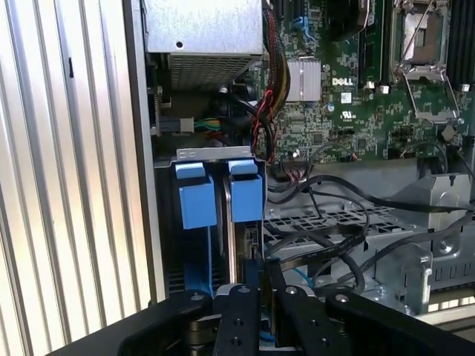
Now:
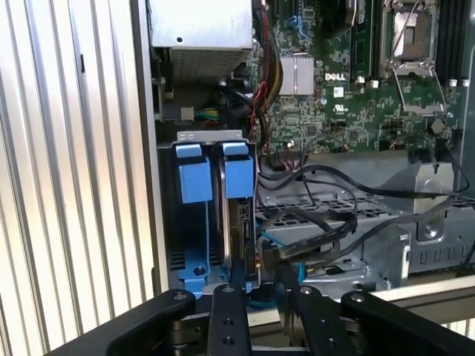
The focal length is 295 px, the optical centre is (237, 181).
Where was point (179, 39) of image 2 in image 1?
[178, 44]
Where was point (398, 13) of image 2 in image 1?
[408, 14]
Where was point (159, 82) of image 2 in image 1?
[156, 92]
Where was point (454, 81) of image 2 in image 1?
[466, 85]
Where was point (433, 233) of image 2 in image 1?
[448, 248]
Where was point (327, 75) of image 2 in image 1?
[334, 80]
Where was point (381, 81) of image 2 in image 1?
[390, 86]
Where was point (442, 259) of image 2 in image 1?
[458, 275]
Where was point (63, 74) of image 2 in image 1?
[49, 79]
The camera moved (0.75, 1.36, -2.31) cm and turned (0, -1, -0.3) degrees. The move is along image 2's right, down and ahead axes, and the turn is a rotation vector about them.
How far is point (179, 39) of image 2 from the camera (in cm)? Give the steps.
In image 1: (178, 44)
Lens distortion: small
Without the rotation = (178, 44) rotated by (0, 1, 0.3) degrees = (184, 44)
Disparity in x = 184 - 179 = 5 px, too small to triangulate
Depth: about 17.4 cm
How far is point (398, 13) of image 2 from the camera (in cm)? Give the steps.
In image 1: (408, 14)
Lens distortion: small
Without the rotation = (408, 14) rotated by (0, 1, 0.3) degrees = (416, 13)
Disparity in x = 416 - 398 = 18 px
Pixels from centre = 416 - 237 = 179 px
Depth = (focal length * move right - pixels from centre * move ahead) / disparity = (295 * 0.75 - 179 * (-2.31)) / 18 = (221.25 - (-413.49)) / 18 = 634.74 / 18 = 35.3 cm
